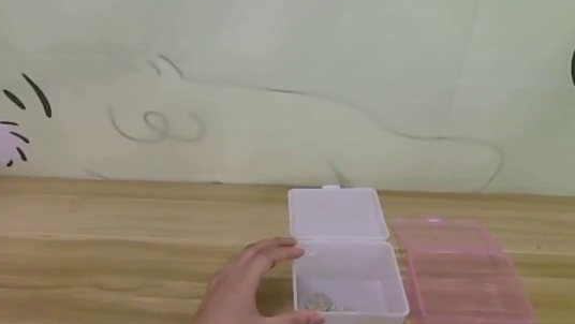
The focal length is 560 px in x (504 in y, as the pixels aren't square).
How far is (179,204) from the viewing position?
69.4 cm

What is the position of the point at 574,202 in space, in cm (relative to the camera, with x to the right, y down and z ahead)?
(34.6, 5.0, 70.9)

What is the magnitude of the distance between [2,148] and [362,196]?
1.460 feet

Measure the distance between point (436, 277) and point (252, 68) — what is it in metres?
0.309

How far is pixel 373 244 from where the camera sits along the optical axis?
0.586m

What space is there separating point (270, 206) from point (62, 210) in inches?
9.85

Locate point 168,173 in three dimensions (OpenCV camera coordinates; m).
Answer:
(-0.150, 0.016, 0.704)

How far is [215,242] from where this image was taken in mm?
658

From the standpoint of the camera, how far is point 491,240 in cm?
63.8

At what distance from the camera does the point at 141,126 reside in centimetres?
64.9

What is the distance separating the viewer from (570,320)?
1.899 ft

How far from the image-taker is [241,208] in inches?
27.56

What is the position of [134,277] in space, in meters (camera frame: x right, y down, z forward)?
(-0.162, 0.134, 0.610)

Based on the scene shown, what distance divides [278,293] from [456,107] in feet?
0.965

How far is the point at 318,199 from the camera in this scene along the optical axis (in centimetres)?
61.6

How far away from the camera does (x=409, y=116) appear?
63.9cm

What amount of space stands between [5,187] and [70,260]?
0.156 m

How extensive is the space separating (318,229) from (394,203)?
15.5cm
